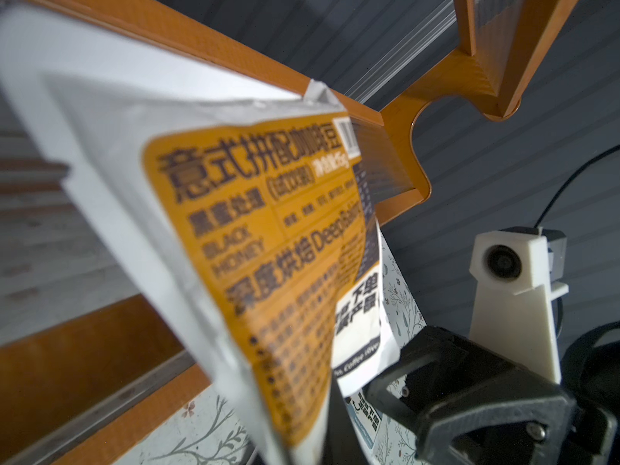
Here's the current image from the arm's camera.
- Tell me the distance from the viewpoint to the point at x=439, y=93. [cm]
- roughly 36.0 centimeters
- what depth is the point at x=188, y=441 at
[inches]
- roughly 7.8 inches
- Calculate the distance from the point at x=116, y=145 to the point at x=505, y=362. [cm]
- roughly 19.3 centimeters
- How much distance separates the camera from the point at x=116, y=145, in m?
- roughly 0.048 meters
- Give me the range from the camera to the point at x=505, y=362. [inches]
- roughly 5.7 inches
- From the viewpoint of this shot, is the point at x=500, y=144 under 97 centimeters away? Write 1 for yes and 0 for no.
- 1
